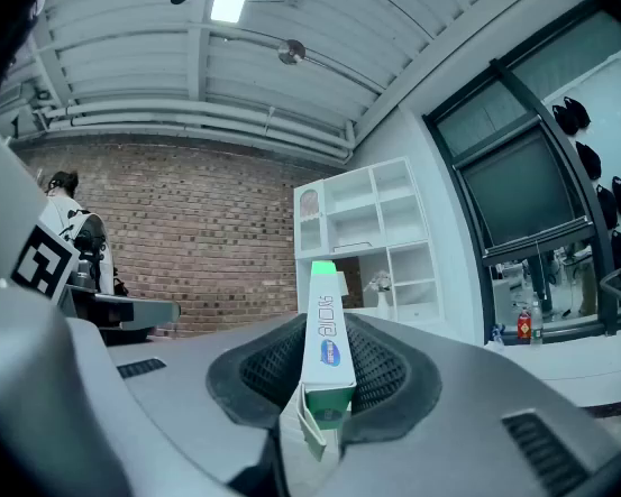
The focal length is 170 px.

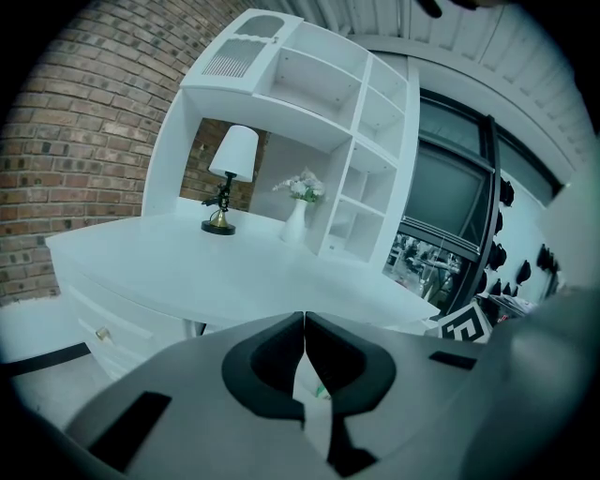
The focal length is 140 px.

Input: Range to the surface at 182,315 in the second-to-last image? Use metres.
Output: about 1.17 m
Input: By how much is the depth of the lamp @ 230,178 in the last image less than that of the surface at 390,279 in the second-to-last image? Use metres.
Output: 0.64 m
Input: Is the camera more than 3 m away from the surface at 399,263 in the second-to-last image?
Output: no
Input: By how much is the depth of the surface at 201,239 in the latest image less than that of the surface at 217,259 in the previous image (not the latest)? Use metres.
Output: 1.00 m
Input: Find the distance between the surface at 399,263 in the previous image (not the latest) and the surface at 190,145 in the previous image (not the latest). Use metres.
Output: about 2.35 m
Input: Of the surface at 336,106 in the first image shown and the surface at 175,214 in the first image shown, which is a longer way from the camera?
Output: the surface at 336,106 in the first image shown
